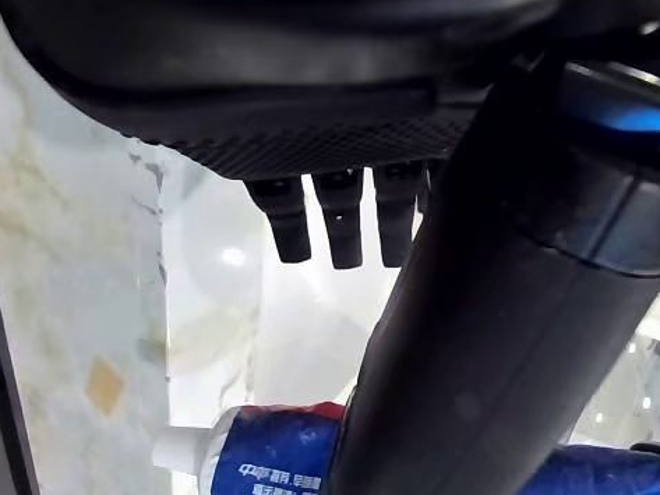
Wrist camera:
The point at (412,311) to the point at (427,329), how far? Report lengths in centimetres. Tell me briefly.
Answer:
Measured point to point, the point at (412,311) and the point at (427,329) are 0.4 centimetres apart.
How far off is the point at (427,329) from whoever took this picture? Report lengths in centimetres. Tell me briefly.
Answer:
The point at (427,329) lies at roughly 6.1 centimetres from the camera.
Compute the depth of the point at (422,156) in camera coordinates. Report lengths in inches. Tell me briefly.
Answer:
Relative to the camera, the point at (422,156) sits at a depth of 3.1 inches.
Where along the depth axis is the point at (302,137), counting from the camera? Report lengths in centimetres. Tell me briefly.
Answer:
The point at (302,137) has a depth from the camera of 7.2 centimetres.
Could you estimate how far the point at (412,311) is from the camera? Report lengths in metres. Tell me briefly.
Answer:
The camera is separated from the point at (412,311) by 0.064 metres.
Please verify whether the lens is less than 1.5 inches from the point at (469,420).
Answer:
No
